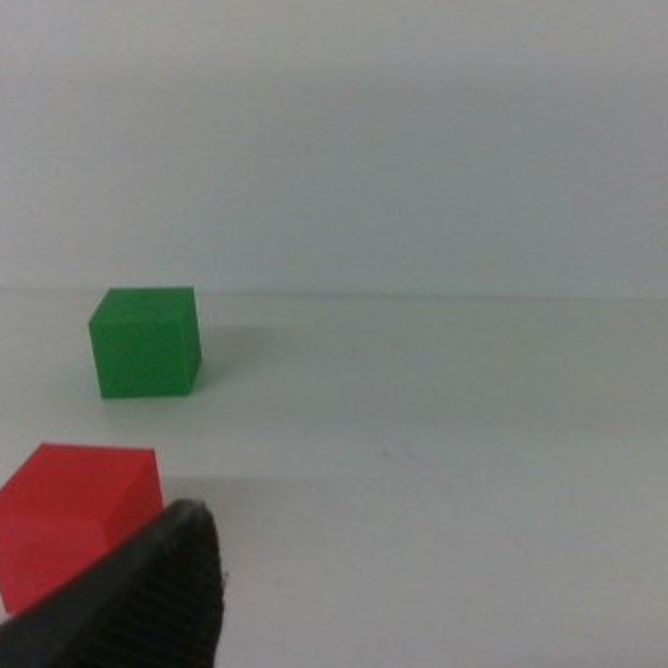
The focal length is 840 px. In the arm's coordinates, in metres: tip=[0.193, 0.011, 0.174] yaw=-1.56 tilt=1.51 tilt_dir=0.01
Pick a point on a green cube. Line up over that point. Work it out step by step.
Green cube: at (146, 342)
Where the gripper would land: below the picture
Gap right in the picture ≈ -0.171 m
Gap up in the picture ≈ 0.355 m
Picture right, in the arm's axes = (cos(yaw), sin(yaw)) = (cos(-1.56), sin(-1.56)) = (0.011, -1.000)
Picture up, in the arm's axes = (-sin(yaw), cos(yaw)) = (1.000, 0.011)
Move = gap right × picture right + gap up × picture up = -0.171 × (0.011, -1.000) + 0.355 × (1.000, 0.011) = (0.353, 0.175) m
Goal = tip + move = (0.193, 0.011) + (0.353, 0.175) = (0.546, 0.186) m
Length of the move = √(0.353² + 0.175²) = 0.394 m
Lined up already (within 0.02 m)? 0.394 ≥ 0.02, so no
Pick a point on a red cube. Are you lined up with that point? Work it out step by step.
Red cube: at (71, 525)
Where the gripper would land: below the picture
Gap right in the picture ≈ -0.143 m
Gap up in the picture ≈ 0.177 m
Picture right, in the arm's axes = (cos(yaw), sin(yaw)) = (cos(-1.56), sin(-1.56)) = (0.011, -1.000)
Picture up, in the arm's axes = (-sin(yaw), cos(yaw)) = (1.000, 0.011)
Move = gap right × picture right + gap up × picture up = -0.143 × (0.011, -1.000) + 0.177 × (1.000, 0.011) = (0.175, 0.145) m
Goal = tip + move = (0.193, 0.011) + (0.175, 0.145) = (0.368, 0.156) m
Length of the move = √(0.175² + 0.145²) = 0.227 m
Lined up (within 0.02 m)? 0.227 ≥ 0.02, so no
